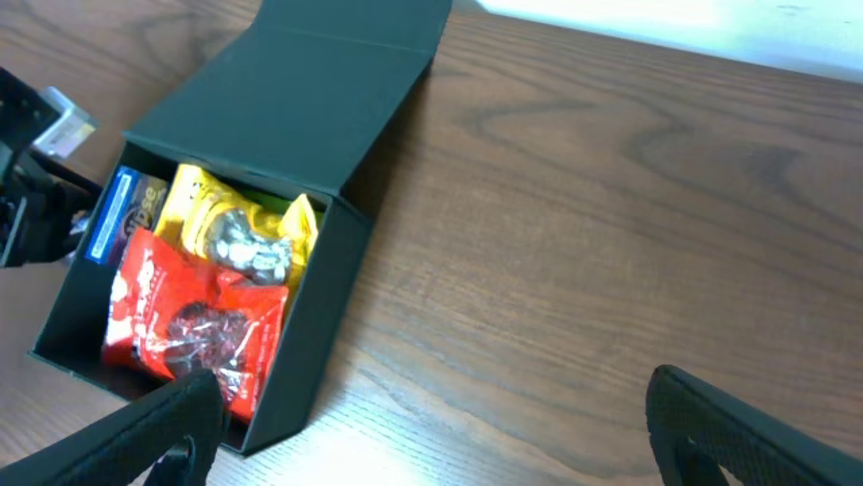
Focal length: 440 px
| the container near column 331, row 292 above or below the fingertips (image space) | above |
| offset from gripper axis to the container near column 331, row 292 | left by 3.0 in; down by 4.1 in |
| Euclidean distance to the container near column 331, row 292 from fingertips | 10.0 in |
